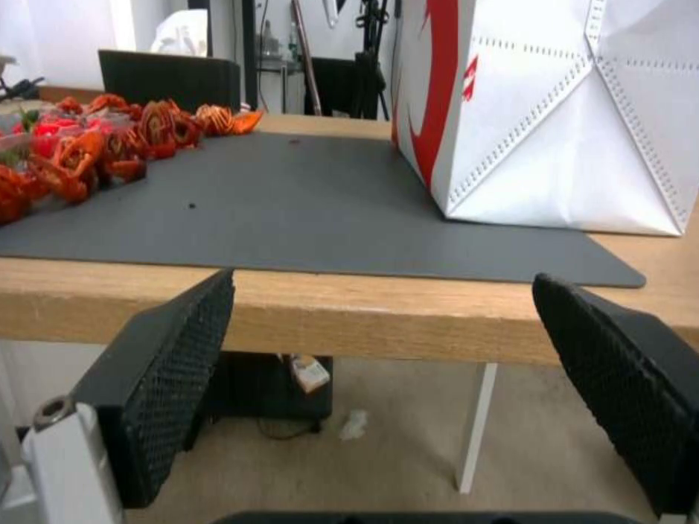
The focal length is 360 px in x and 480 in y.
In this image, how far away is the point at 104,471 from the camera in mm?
65

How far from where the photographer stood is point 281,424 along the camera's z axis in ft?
3.808

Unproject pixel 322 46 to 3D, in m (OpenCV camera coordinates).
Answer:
(-0.195, -1.174, 2.620)

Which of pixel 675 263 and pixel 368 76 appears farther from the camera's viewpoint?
pixel 368 76

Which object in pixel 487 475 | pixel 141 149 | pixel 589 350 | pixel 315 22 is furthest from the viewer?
pixel 315 22

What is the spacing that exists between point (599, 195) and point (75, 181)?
399mm

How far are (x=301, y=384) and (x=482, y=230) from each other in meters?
1.052

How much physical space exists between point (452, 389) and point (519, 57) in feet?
4.024

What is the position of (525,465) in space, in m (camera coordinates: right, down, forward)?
(0.546, 0.475, 1.109)

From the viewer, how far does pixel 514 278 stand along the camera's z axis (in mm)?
217

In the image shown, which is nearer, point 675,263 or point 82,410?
point 82,410

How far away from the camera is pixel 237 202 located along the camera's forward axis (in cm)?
30.3

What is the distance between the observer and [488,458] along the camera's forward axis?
3.670 feet

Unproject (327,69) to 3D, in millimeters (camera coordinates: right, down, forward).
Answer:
(-163, -1055, 2638)

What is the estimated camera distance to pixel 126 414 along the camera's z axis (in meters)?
0.068

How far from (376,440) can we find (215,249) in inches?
40.38

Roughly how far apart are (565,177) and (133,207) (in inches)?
13.19

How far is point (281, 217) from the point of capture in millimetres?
279

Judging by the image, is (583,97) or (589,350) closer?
(589,350)

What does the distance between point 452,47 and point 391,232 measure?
0.116m

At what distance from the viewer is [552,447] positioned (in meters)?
1.170

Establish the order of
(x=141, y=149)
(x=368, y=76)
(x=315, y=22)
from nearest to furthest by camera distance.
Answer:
1. (x=141, y=149)
2. (x=368, y=76)
3. (x=315, y=22)

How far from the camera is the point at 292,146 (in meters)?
0.505
